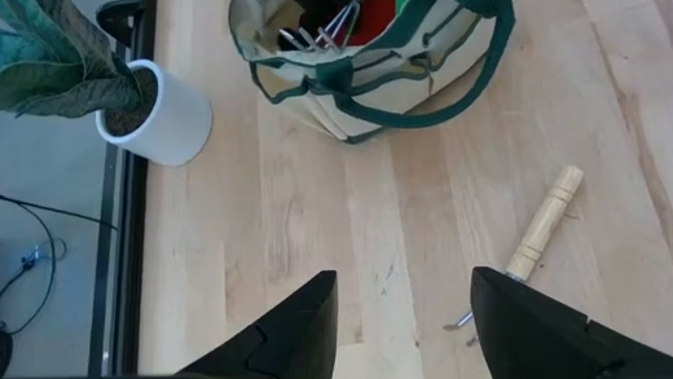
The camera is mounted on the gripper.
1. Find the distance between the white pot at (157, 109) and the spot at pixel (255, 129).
~9.7 cm
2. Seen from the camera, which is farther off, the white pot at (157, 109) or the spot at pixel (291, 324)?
the white pot at (157, 109)
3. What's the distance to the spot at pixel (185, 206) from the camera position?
~47.1 cm
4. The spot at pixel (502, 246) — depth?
~31.7 cm
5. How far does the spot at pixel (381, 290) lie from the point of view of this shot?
~34.9 cm
